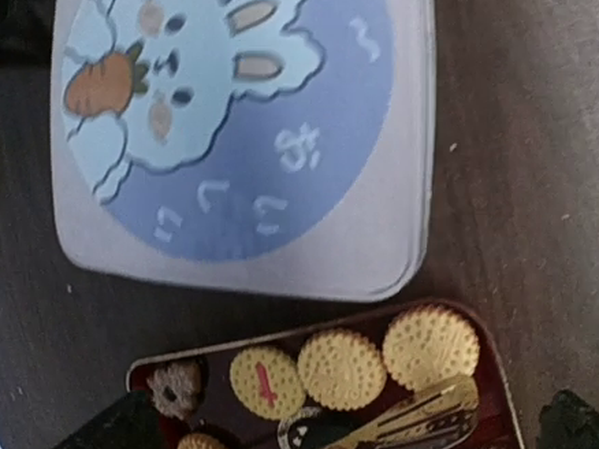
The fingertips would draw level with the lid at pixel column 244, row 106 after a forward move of 10.1 cm.
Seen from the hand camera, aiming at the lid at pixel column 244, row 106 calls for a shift up.
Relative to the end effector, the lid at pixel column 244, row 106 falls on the left.
